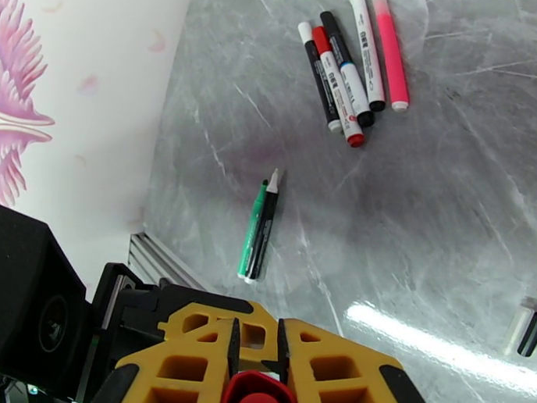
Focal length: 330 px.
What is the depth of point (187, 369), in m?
0.069
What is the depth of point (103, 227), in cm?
69.6
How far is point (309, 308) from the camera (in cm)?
31.4
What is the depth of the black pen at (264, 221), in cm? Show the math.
Physical size ≈ 13.2 cm
Opposite edges: (251, 280), (277, 171)
Apparent size = √((277 − 251)² + (280 − 171)²) = 112 px
Distance = focal length × physical size ÷ apparent size = 330 × 13.2 ÷ 112 = 38.9 cm
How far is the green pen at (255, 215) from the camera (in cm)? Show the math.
Physical size ≈ 12.0 cm
Opposite edges: (241, 277), (264, 180)
Apparent size = √((264 − 241)² + (277 − 180)²) = 100 px
Distance = focal length × physical size ÷ apparent size = 330 × 12.0 ÷ 100 = 39.6 cm
